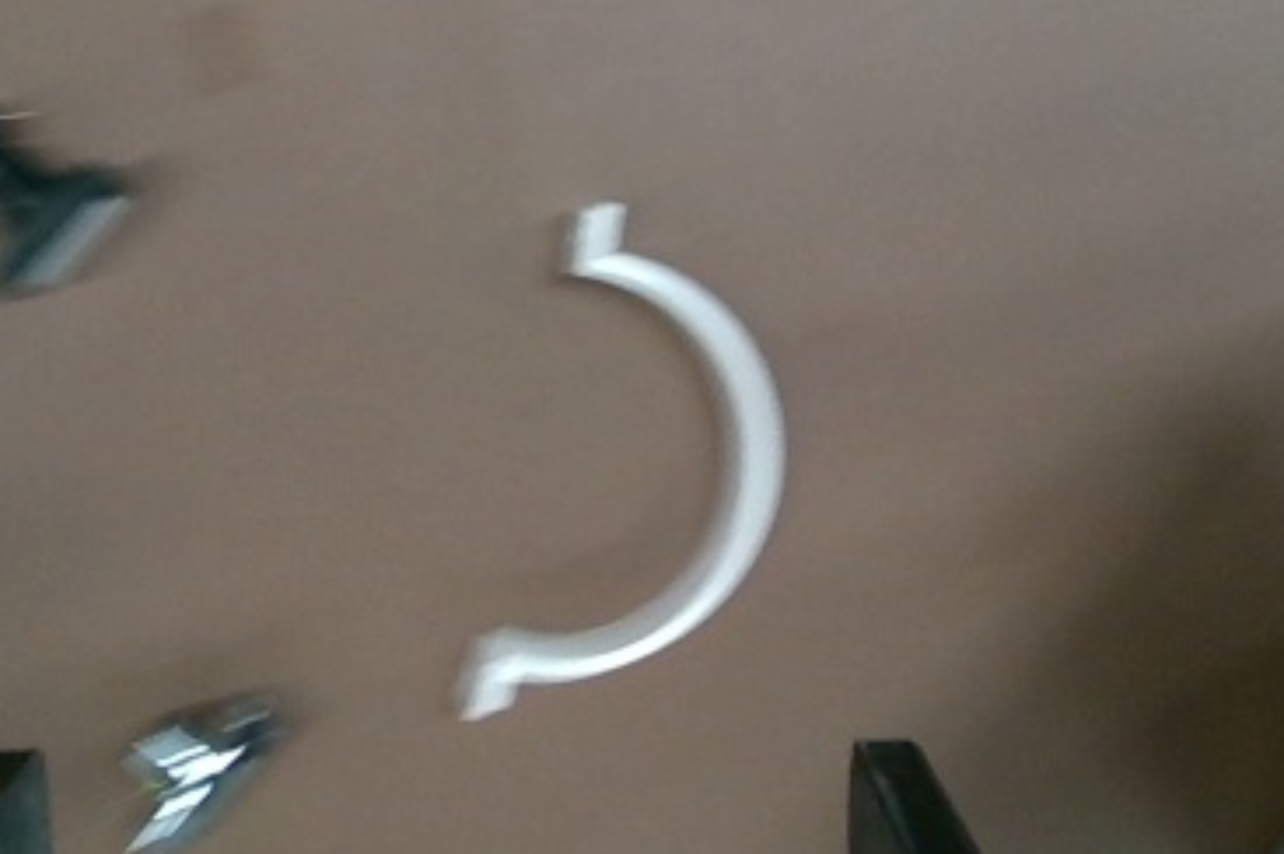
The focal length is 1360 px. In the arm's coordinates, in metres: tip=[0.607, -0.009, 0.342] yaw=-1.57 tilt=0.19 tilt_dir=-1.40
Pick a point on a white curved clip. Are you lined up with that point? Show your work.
White curved clip: at (512, 659)
Going straight down, the gripper lands at: (345, 383)
Error right in the picture ≈ 0.058 m
Error up in the picture ≈ -0.104 m
Picture right, in the arm's axes = (cos(yaw), sin(yaw)) = (cos(-1.57), sin(-1.57)) = (0.001, -1.000)
Picture up, in the arm's axes = (-sin(yaw), cos(yaw)) = (1.000, 0.001)
Move = error right × picture right + error up × picture up = 0.058 × (0.001, -1.000) + (-0.104) × (1.000, 0.001) = (-0.104, -0.058) m
Goal = tip + move = (0.607, -0.009) + (-0.104, -0.058) = (0.503, -0.067) m
Length of the move = √((-0.104)² + (-0.058)²) = 0.119 m
Lined up (within 0.02 m)? 0.119 ≥ 0.02, so no
